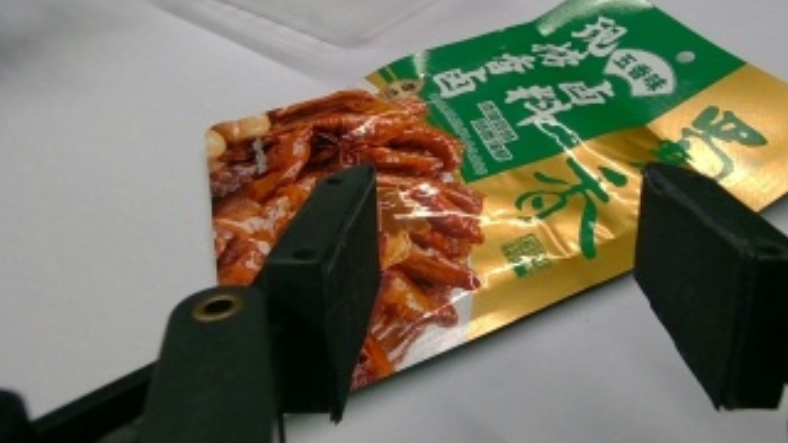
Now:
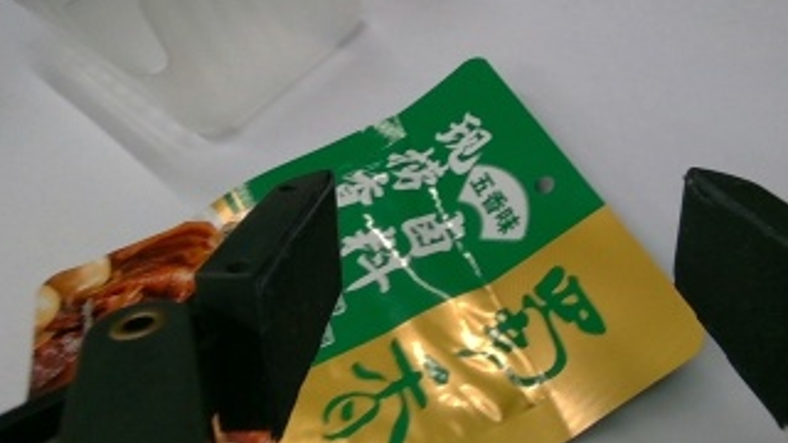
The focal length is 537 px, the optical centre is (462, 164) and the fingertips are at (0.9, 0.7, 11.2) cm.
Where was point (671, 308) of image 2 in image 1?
out of view
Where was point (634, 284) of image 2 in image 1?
out of view
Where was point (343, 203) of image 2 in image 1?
[499, 72]
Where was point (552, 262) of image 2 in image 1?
[705, 104]
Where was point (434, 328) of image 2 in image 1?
[603, 151]
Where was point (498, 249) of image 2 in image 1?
[651, 101]
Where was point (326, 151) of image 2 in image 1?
[469, 42]
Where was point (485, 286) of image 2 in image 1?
[644, 125]
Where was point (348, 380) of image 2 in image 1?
[533, 183]
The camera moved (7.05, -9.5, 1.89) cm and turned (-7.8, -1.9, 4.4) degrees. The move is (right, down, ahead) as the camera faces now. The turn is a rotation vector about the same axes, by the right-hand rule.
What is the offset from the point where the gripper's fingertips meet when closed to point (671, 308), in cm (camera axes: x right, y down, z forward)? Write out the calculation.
Same point in image 1: out of view, so can't triangulate
Depth ≈ 16.5 cm
Right of the camera = (x − centre x) × depth ÷ focal length = (671 − 462) × 16.5 ÷ 537 = 6.4 cm
Down from the camera = (y − centre y) × depth ÷ focal length = (308 − 164) × 16.5 ÷ 537 = 4.4 cm
Offset = (right, down, depth) − fingertips = (6.4, 4.4, 16.5) − (0.9, 0.7, 11.2) = (5.5, 3.7, 5.3) cm
Between the fingers? no
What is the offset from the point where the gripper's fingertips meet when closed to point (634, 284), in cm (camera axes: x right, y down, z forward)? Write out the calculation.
Same point in image 1: out of view, so can't triangulate
Depth ≈ 17.3 cm
Right of the camera = (x − centre x) × depth ÷ focal length = (634 − 462) × 17.3 ÷ 537 = 5.5 cm
Down from the camera = (y − centre y) × depth ÷ focal length = (284 − 164) × 17.3 ÷ 537 = 3.9 cm
Offset = (right, down, depth) − fingertips = (5.5, 3.9, 17.3) − (0.9, 0.7, 11.2) = (4.6, 3.2, 6.1) cm
Between the fingers? no
